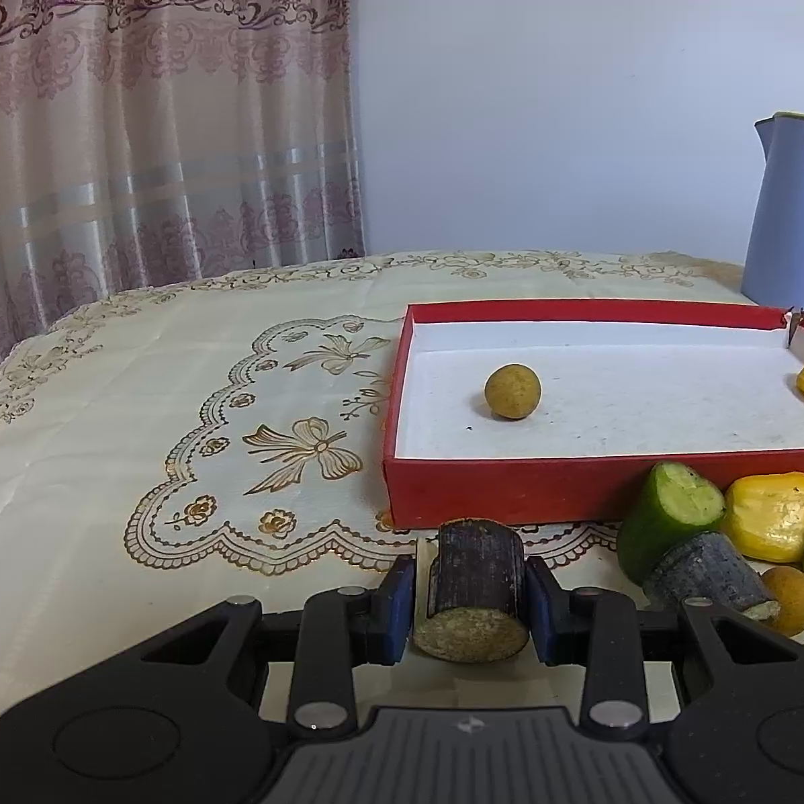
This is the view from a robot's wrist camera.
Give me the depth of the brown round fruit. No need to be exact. 0.25 m.
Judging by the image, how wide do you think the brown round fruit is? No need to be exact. 0.03 m.
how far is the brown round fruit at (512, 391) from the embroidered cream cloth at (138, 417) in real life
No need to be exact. 0.24 m.
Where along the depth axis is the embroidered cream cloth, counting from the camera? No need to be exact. 0.28 m.
